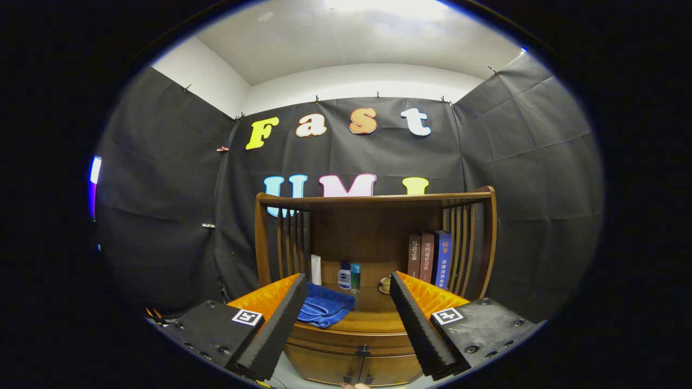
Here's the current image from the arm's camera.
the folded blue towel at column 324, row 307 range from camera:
37.9 cm
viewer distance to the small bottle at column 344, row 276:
62.5 cm
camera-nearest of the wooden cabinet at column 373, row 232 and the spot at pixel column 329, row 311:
the spot at pixel column 329, row 311
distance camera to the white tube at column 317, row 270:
61.8 cm
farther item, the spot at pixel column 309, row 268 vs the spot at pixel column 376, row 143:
the spot at pixel column 376, row 143
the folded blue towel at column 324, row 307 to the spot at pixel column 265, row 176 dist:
102.5 cm
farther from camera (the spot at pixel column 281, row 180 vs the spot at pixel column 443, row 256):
the spot at pixel column 281, row 180
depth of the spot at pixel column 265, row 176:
110.4 cm
